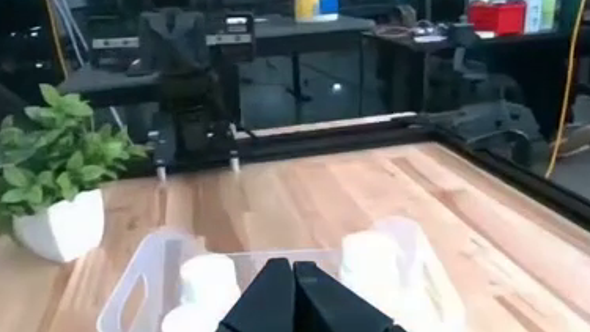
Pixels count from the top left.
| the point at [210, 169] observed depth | 75.1 cm |
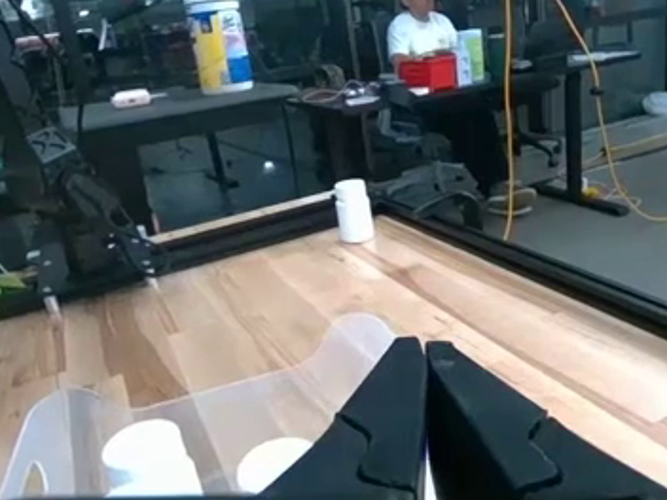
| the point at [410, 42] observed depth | 273.0 cm |
